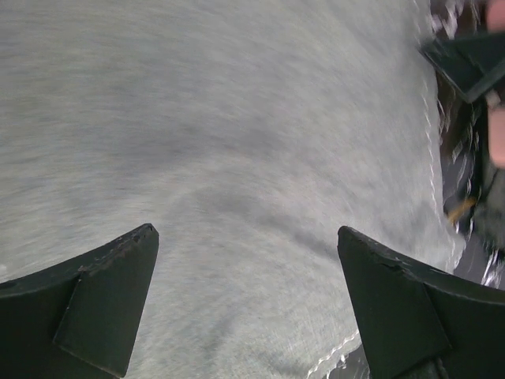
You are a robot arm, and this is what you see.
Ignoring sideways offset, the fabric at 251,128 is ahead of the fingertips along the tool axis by 141 millimeters.
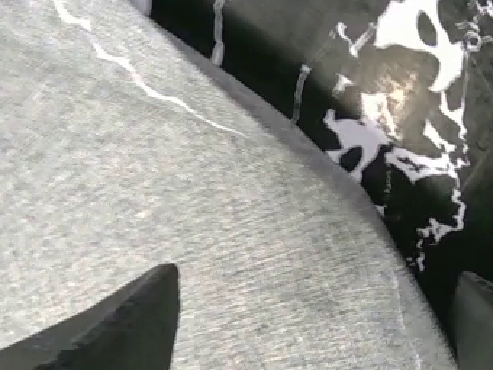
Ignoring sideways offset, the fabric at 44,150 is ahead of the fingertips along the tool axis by 90 millimeters.
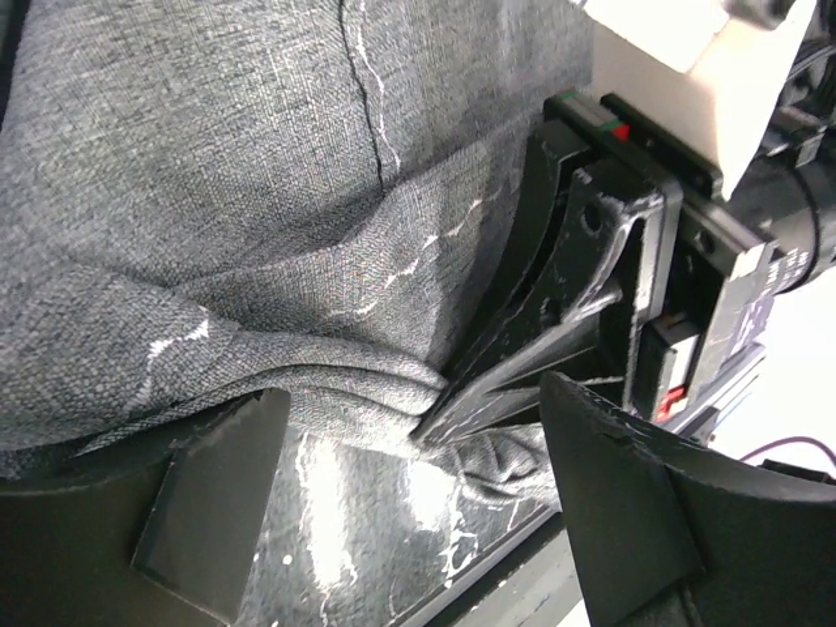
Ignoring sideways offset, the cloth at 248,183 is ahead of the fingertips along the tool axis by 25 millimeters.
